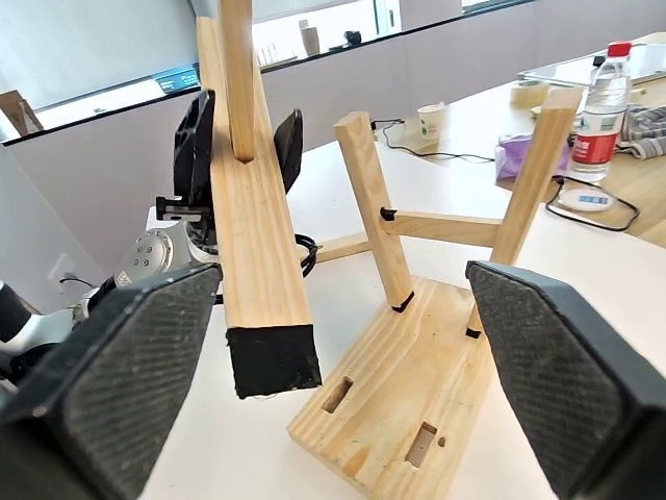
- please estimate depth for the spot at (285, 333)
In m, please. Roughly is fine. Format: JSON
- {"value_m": 0.13}
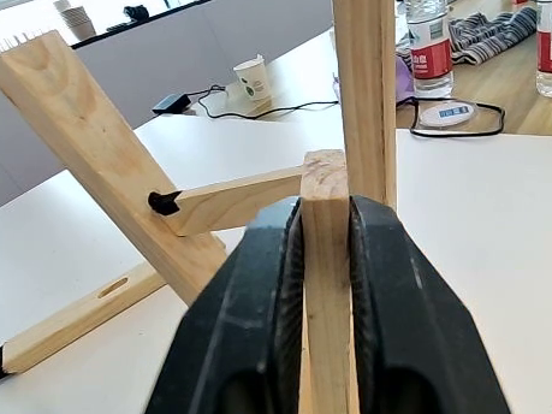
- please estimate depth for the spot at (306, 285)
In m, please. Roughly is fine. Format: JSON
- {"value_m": 0.10}
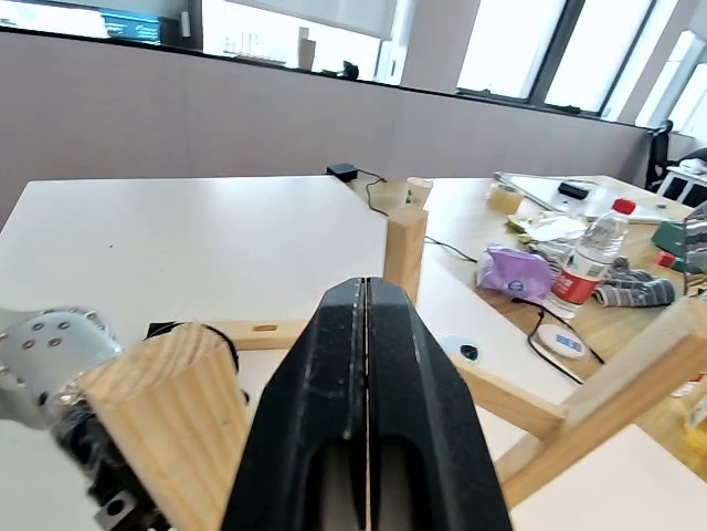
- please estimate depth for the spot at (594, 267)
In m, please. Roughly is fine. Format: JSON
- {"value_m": 0.57}
